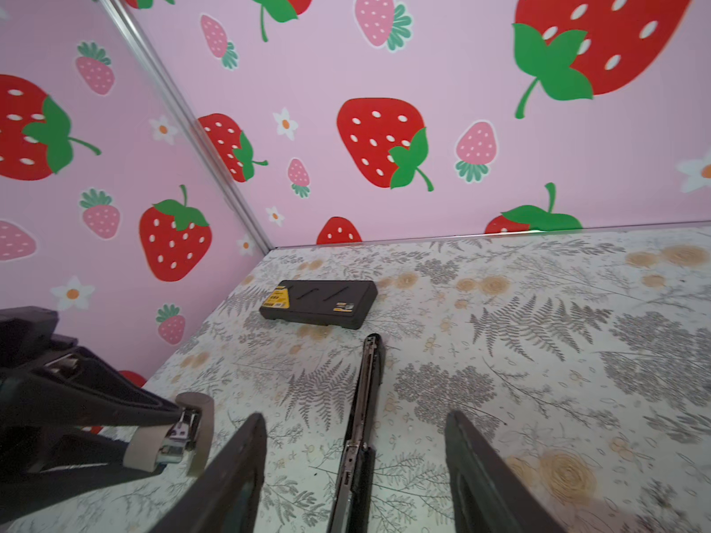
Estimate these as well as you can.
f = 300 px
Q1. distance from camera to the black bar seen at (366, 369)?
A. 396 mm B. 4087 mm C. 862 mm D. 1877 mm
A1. A

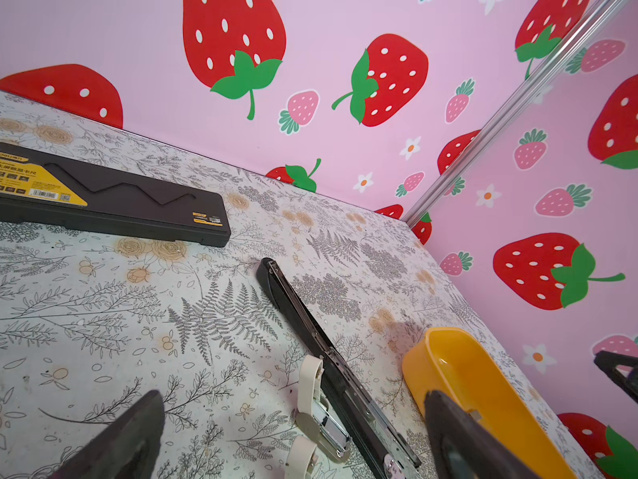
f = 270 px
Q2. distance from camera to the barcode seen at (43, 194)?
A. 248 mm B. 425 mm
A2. A

